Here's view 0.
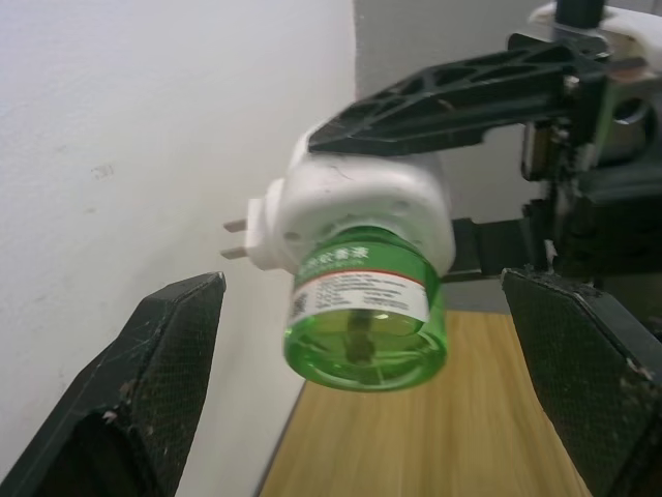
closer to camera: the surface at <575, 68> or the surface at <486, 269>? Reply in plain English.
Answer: The surface at <575, 68>.
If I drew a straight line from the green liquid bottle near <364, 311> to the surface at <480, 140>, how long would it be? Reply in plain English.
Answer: Close to 55 mm.
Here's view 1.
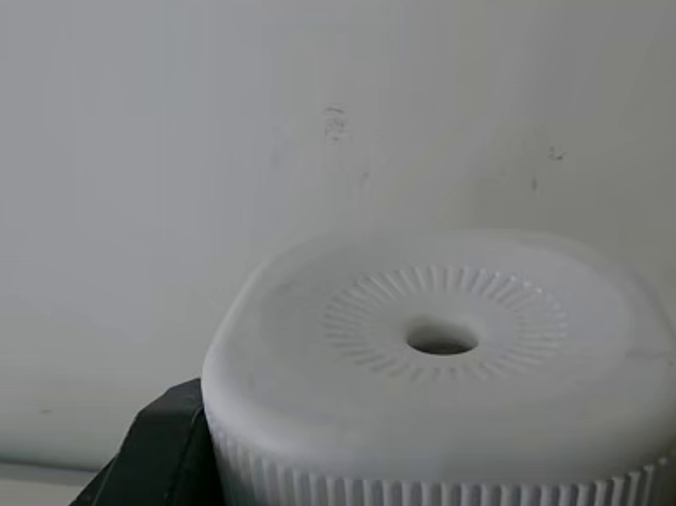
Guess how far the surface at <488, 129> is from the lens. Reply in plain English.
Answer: About 187 mm from the camera.
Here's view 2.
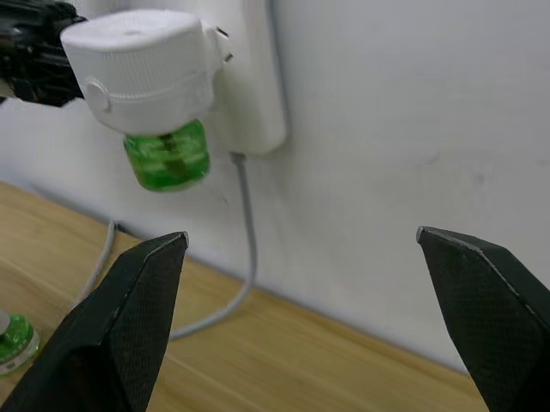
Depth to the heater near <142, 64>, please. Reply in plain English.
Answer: Somewhere near 145 mm.
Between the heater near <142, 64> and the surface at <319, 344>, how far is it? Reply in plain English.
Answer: The distance is about 260 mm.
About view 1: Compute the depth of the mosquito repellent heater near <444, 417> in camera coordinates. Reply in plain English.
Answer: 65 mm from the camera.
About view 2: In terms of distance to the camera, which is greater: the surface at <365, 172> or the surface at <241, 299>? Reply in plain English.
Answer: The surface at <241, 299>, it's more distant.
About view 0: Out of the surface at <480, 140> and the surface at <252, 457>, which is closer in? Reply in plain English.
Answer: Going with the surface at <480, 140>.
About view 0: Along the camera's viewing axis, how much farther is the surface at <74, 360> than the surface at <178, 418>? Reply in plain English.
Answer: That's about 83 mm.
